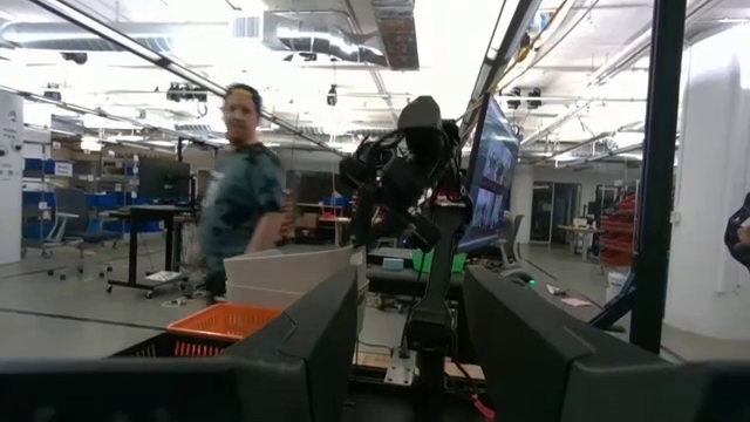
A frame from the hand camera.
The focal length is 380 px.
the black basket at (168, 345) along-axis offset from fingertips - 0.247 m
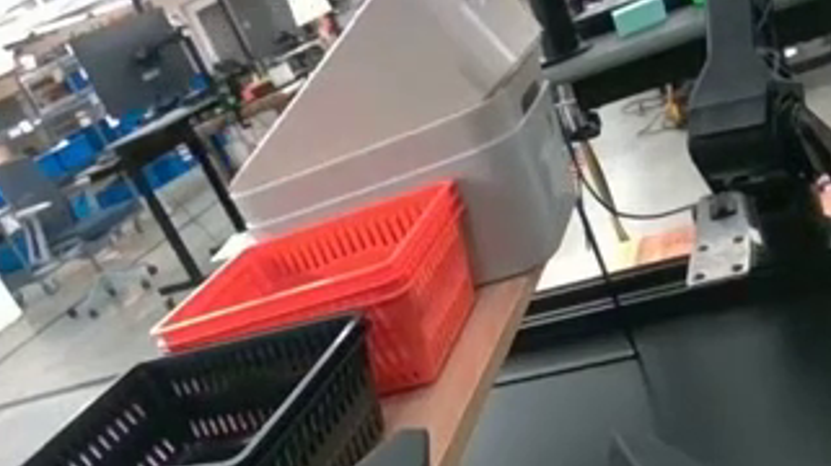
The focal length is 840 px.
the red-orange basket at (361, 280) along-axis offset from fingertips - 0.277 m
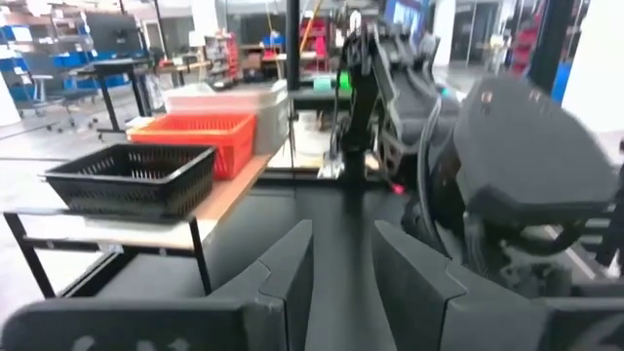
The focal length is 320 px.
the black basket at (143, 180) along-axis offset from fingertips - 0.192 m
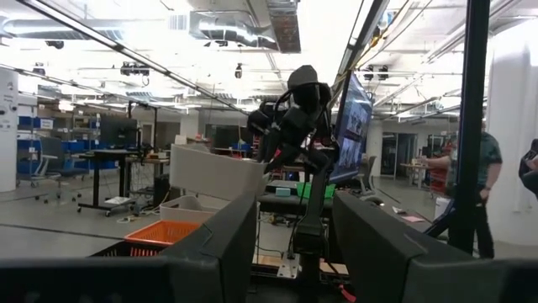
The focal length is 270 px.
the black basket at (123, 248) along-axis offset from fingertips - 0.253 m
